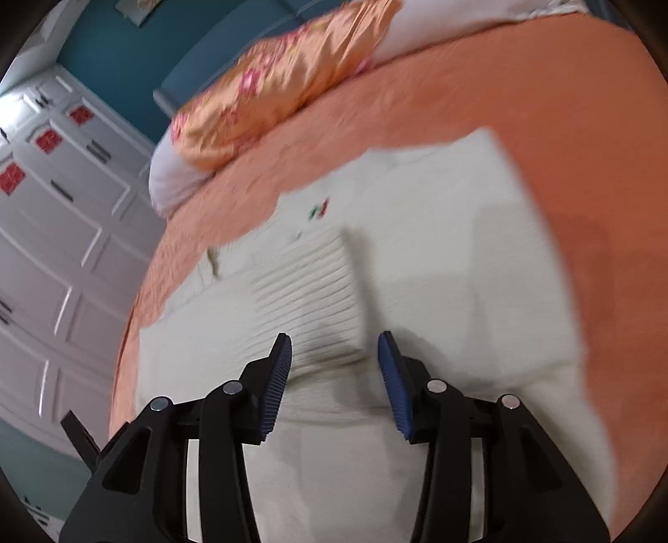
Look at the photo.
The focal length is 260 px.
Question: Check if the point at column 281, row 461 is closer to camera than the small red-and-green motif located at column 320, row 209. (Y/N)
Answer: Y

Question: What is the Euclidean distance between the small red-and-green motif located at column 320, row 209 and the ribbed sleeve cuff located at column 309, row 288? Roughly is fine. Use a full sentence.
Answer: The vector from the small red-and-green motif located at column 320, row 209 to the ribbed sleeve cuff located at column 309, row 288 has a length of 10 centimeters.

Question: If I drew a straight line from the point at column 261, row 457 to the point at column 170, row 209, how long would it be? Roughly is fine. Use a full sentence.
Answer: Taking depth into account, the point at column 261, row 457 and the point at column 170, row 209 are 96 centimeters apart.

